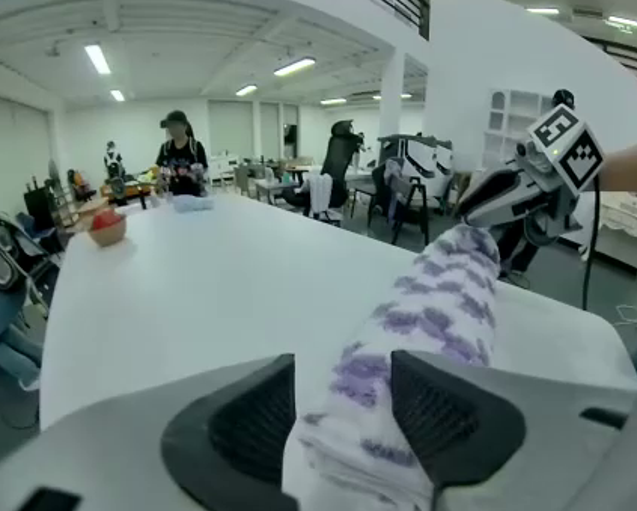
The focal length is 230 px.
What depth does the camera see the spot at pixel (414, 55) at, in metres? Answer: 2.691 metres
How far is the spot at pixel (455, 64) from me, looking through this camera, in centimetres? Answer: 257.3 centimetres
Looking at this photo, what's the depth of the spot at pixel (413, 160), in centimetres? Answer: 252.8 centimetres
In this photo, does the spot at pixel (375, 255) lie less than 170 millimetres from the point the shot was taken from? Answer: nope
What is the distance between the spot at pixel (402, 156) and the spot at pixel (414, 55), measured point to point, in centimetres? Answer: 206.3 centimetres
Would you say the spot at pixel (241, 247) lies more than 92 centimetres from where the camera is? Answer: nope
